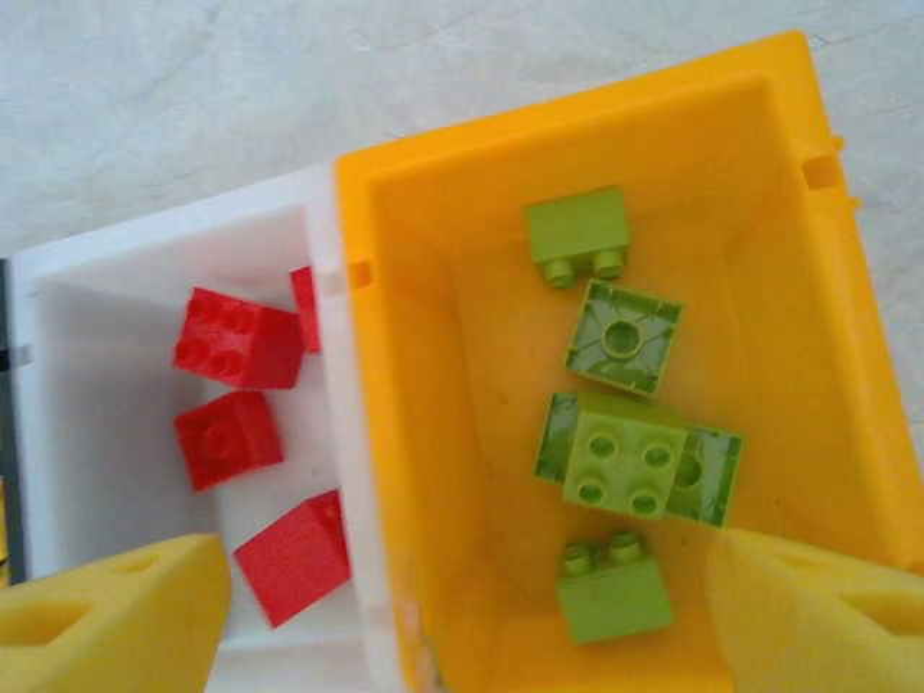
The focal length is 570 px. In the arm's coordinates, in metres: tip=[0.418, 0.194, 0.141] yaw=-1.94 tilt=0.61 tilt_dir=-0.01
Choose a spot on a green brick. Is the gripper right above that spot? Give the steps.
Green brick: at (579, 231)
Spot straight below the gripper: (539, 482)
Offset right in the image ≈ 0.018 m
Offset up in the image ≈ 0.082 m
Image right, in the arm's axes = (cos(yaw), sin(yaw)) = (cos(-1.94), sin(-1.94)) = (-0.361, -0.933)
Image up, in the arm's axes = (-sin(yaw), cos(yaw)) = (0.933, -0.361)
Move = offset right · image right + offset up · image up = 0.018 · (-0.361, -0.933) + 0.082 · (0.933, -0.361) = (0.070, -0.046) m
Goal = tip + move = (0.418, 0.194) + (0.070, -0.046) = (0.488, 0.148) m
Distance to move = √(0.070² + (-0.046)²) = 0.084 m
Lined up (within 0.02 m)? 0.084 ≥ 0.02, so no
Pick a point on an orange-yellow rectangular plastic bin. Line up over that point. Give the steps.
Orange-yellow rectangular plastic bin: at (719, 147)
Spot straight below the gripper: (539, 482)
Offset right in the image ≈ 0.057 m
Offset up in the image ≈ 0.095 m
Image right, in the arm's axes = (cos(yaw), sin(yaw)) = (cos(-1.94), sin(-1.94)) = (-0.361, -0.933)
Image up, in the arm's axes = (-sin(yaw), cos(yaw)) = (0.933, -0.361)
Move = offset right · image right + offset up · image up = 0.057 · (-0.361, -0.933) + 0.095 · (0.933, -0.361) = (0.068, -0.087) m
Goal = tip + move = (0.418, 0.194) + (0.068, -0.087) = (0.486, 0.107) m
Distance to move = √(0.068² + (-0.087)²) = 0.110 m
Lined up before moving (within 0.02 m)? 0.110 ≥ 0.02, so no
